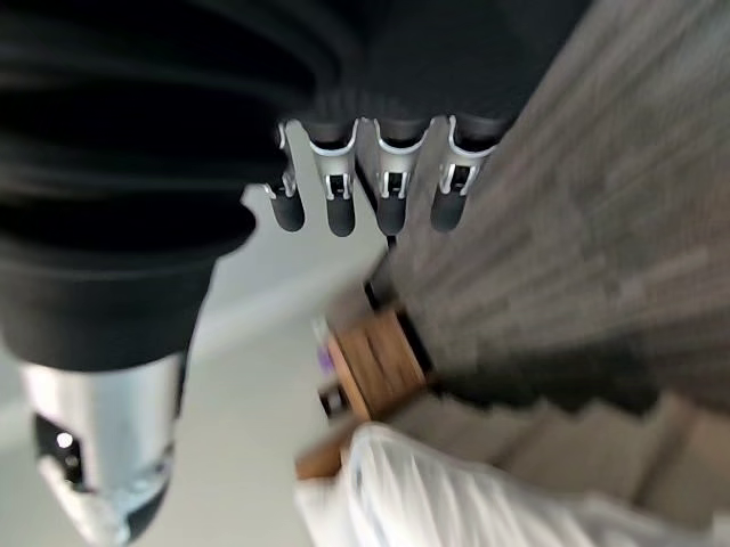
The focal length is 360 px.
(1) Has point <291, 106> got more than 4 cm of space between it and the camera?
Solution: Yes.
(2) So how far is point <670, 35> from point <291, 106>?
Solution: About 68.4 cm, straight-line.
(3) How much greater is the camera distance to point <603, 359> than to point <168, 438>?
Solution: 67.0 cm farther.
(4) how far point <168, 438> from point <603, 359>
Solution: Somewhere around 93.0 cm.
